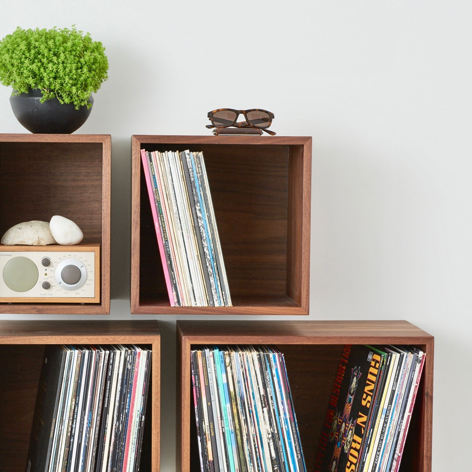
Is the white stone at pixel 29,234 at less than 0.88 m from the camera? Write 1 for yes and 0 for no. 0
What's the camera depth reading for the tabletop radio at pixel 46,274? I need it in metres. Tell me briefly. Roughly 1.68 m.
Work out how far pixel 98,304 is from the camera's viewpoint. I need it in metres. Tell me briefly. 1.70 m, roughly.
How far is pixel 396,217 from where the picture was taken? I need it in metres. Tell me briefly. 1.92 m or so.
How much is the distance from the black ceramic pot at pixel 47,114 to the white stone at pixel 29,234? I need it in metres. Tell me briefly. My estimate is 0.24 m.
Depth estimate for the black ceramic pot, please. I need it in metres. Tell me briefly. I'd estimate 1.67 m.
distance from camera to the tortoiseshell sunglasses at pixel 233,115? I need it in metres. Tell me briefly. The depth is 1.70 m.
